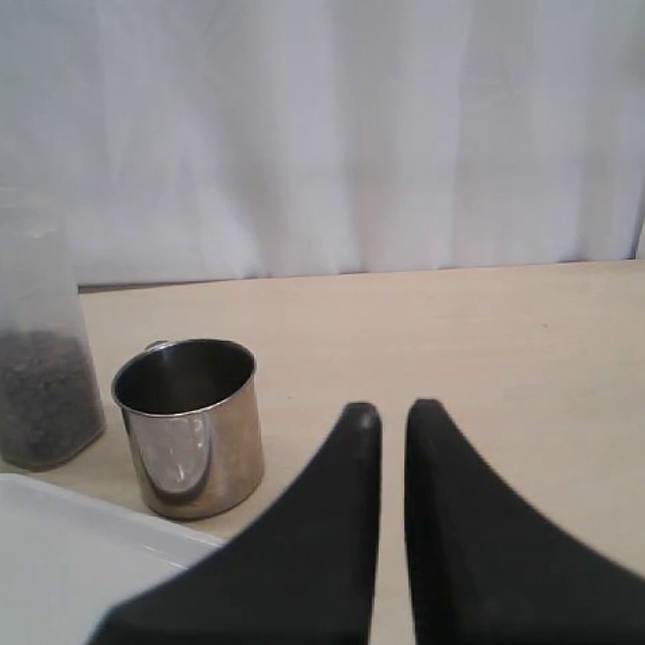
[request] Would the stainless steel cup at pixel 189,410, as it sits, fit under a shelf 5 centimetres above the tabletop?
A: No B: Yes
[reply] A: No
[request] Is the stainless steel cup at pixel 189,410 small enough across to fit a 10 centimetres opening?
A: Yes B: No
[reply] A: Yes
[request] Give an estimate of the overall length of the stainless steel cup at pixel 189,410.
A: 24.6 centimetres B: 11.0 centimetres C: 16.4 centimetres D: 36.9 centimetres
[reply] B: 11.0 centimetres
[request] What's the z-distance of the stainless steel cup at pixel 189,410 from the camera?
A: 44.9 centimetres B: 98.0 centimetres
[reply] A: 44.9 centimetres
